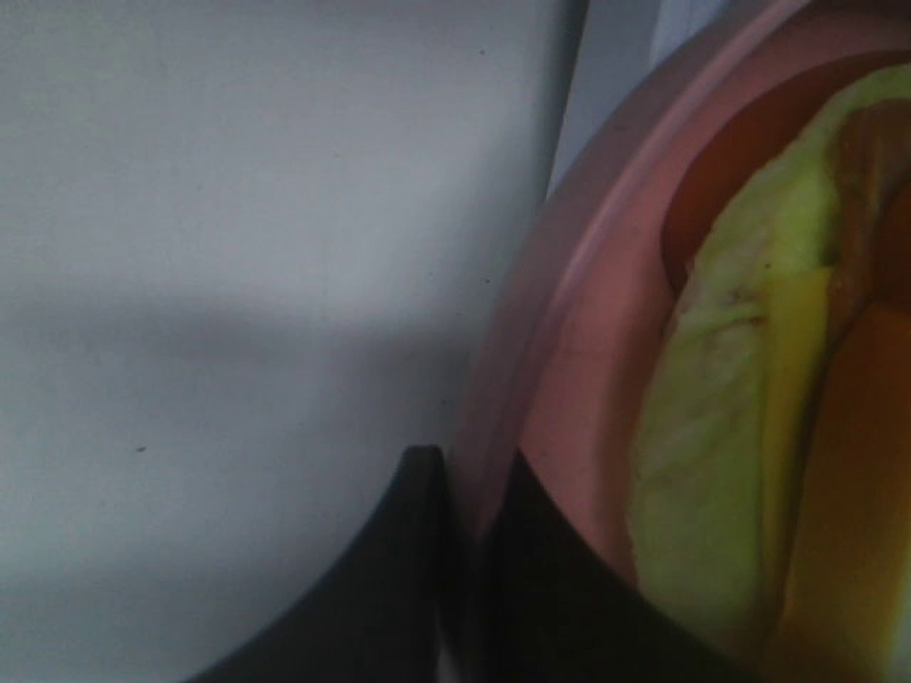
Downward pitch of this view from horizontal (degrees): 61
